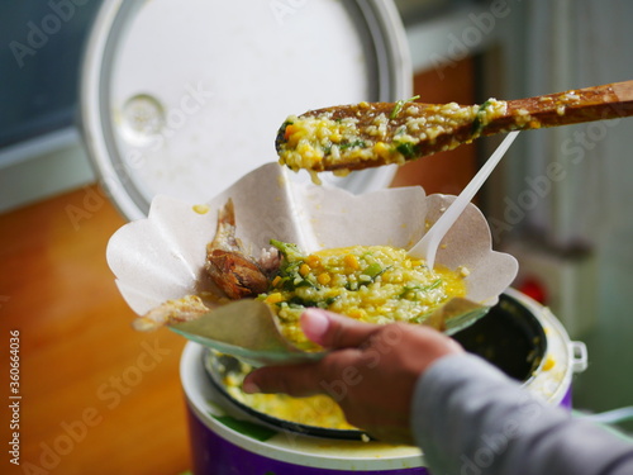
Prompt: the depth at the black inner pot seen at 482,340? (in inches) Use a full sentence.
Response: The distance from the camera to the black inner pot seen at 482,340 is 29.0 in.

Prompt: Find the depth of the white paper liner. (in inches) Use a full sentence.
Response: The white paper liner appears at a camera distance of 26.7 in.

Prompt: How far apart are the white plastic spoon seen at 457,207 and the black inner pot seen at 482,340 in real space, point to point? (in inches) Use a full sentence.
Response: In the real scene, the white plastic spoon seen at 457,207 and the black inner pot seen at 482,340 are separated by 5.7 in, point to point.

